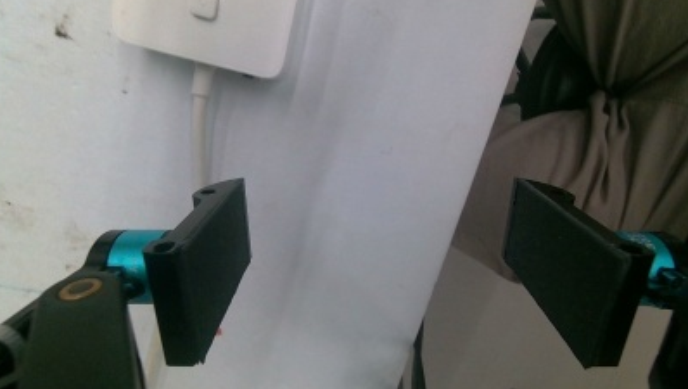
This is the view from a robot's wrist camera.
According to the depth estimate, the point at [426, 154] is 23.9 cm from the camera.
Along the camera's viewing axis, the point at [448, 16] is 21.8 cm out.
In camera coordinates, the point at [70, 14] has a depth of 20.4 cm.
